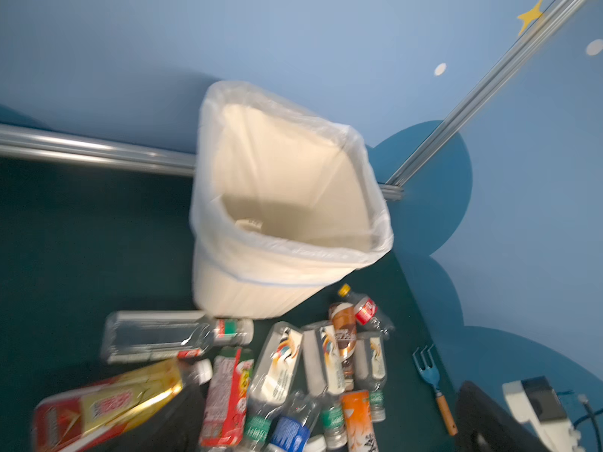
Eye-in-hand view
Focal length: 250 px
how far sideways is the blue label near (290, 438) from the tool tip Left: 5.9 cm
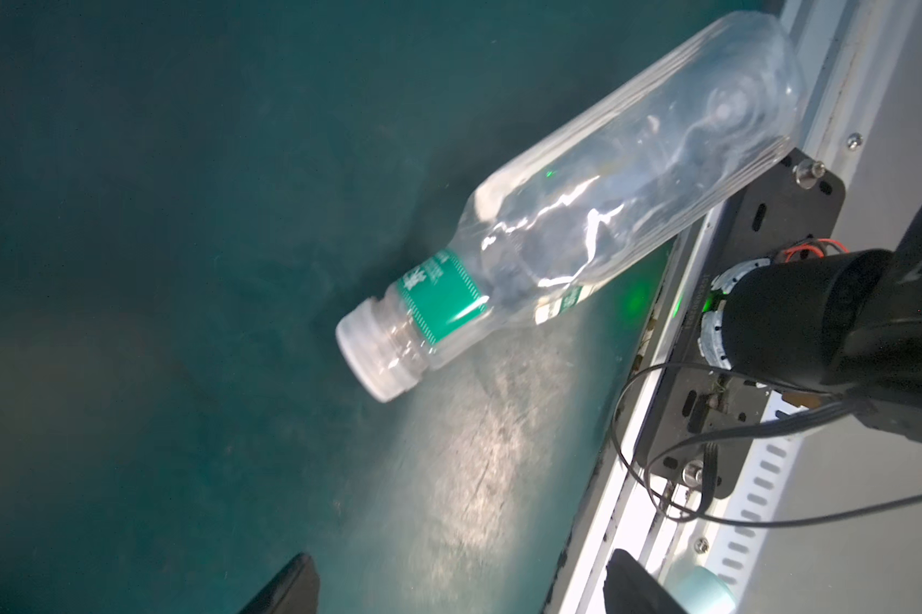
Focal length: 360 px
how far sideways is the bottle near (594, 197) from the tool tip Right: 5.4 cm
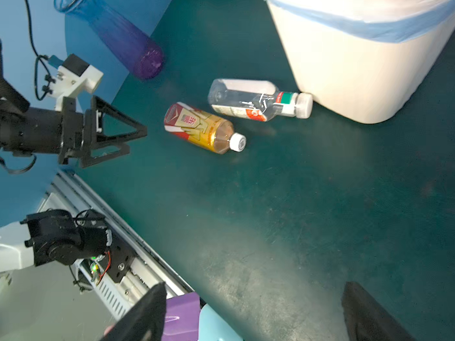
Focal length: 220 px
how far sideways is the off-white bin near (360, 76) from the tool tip Right: 14.1 cm
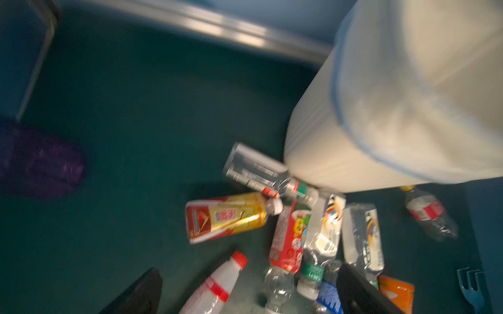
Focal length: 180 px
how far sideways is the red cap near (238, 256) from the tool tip Left: 1.6 cm
